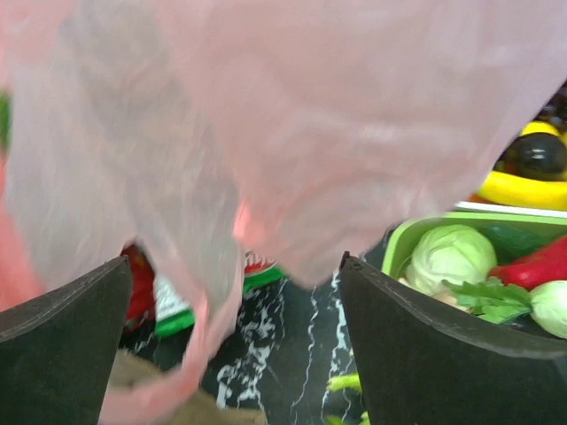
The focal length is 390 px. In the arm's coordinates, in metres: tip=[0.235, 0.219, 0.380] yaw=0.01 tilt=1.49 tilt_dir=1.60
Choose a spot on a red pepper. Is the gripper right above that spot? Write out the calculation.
Red pepper: at (555, 263)
Going straight down, the gripper lands at: (303, 411)
Offset right in the picture ~ 0.260 m
Offset up in the picture ~ 0.100 m
Picture right, in the arm's axes = (cos(yaw), sin(yaw)) = (cos(0.01), sin(0.01)) = (1.000, 0.010)
Picture up, in the arm's axes = (-sin(yaw), cos(yaw)) = (-0.010, 1.000)
Move = offset right * picture right + offset up * picture up = 0.260 * (1.000, 0.010) + 0.100 * (-0.010, 1.000) = (0.259, 0.103) m
Goal = tip + move = (0.235, 0.219) + (0.259, 0.103) = (0.494, 0.322) m
Length of the move = sqrt(0.259**2 + 0.103**2) = 0.279 m
Lined up (within 0.02 m)? 0.279 >= 0.02, so no
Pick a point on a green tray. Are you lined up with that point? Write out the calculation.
Green tray: at (549, 226)
Going straight down, the gripper lands at: (303, 411)
Offset right in the picture ~ 0.299 m
Offset up in the picture ~ 0.163 m
Picture right, in the arm's axes = (cos(yaw), sin(yaw)) = (cos(0.01), sin(0.01)) = (1.000, 0.010)
Picture up, in the arm's axes = (-sin(yaw), cos(yaw)) = (-0.010, 1.000)
Move = offset right * picture right + offset up * picture up = 0.299 * (1.000, 0.010) + 0.163 * (-0.010, 1.000) = (0.297, 0.166) m
Goal = tip + move = (0.235, 0.219) + (0.297, 0.166) = (0.532, 0.385) m
Length of the move = sqrt(0.297**2 + 0.166**2) = 0.340 m
Lined up (within 0.02 m)? 0.340 >= 0.02, so no
